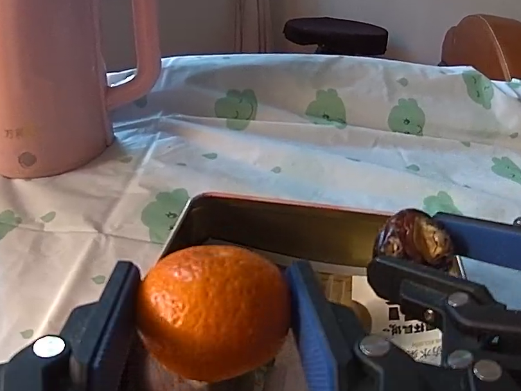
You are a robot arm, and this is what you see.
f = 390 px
**Question:** To make 'the kettle is ___ the camera than the orange located at (214, 308)' false, which would you put in the blank, closer to or farther from?
**Answer:** Closer to

**Question:** Which side of the orange located at (214, 308) is the midpoint between the orange located at (214, 308) and the kettle, left or right?
**Answer:** Left

**Question:** If the kettle were moved slightly rightward in the frame, would it get farther from the orange located at (214, 308) in the image?
**Answer:** No

**Question:** If the lens is focused on the kettle, should I tell the photographer to turn the focus nearer or farther to sharpen the orange located at (214, 308)?
**Answer:** Nearer

**Question:** If held right in front of the wrist camera, which would block less of the view, the orange located at (214, 308) or the kettle?
**Answer:** The orange

**Question:** Which one could be packed into the other's tight-fitting case, the kettle or the orange located at (214, 308)?
**Answer:** The orange

